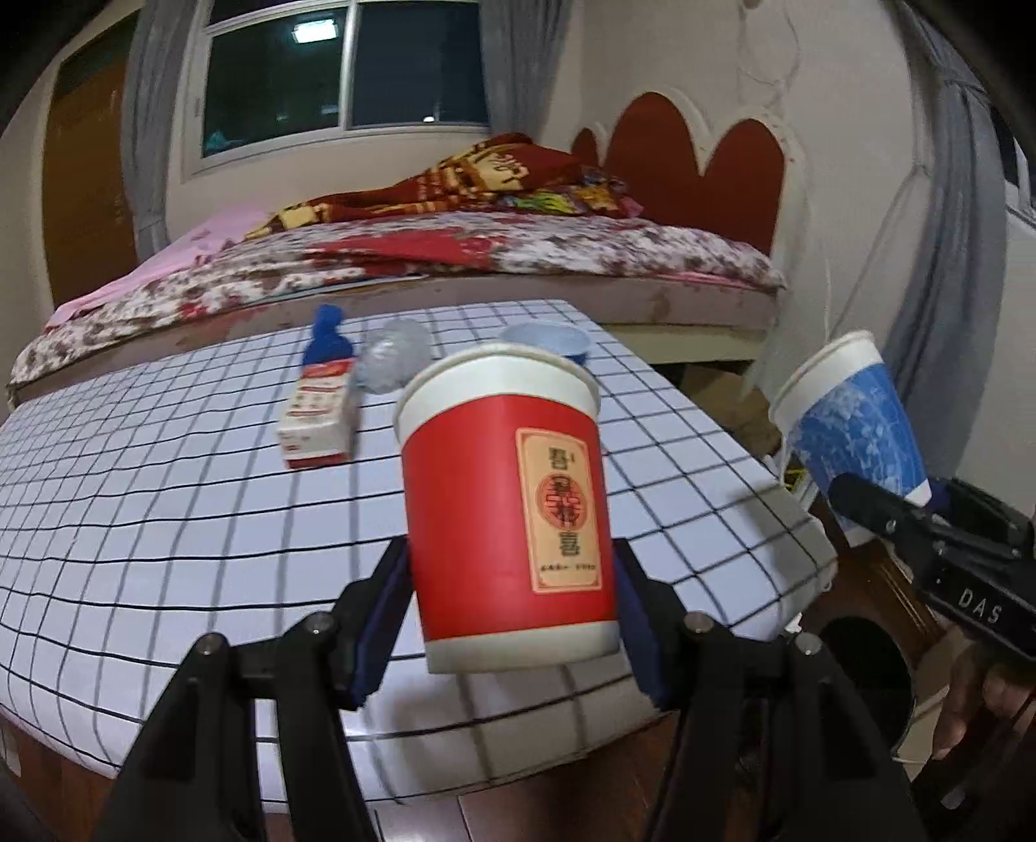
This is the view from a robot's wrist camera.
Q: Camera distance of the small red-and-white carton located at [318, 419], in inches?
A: 10.1 in
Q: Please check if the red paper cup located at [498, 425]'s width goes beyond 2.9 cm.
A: yes
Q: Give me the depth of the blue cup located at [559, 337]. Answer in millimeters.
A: 362 mm
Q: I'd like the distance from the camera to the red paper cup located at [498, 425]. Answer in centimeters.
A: 9.5 cm
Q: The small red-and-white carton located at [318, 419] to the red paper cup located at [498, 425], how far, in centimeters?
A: 20.7 cm
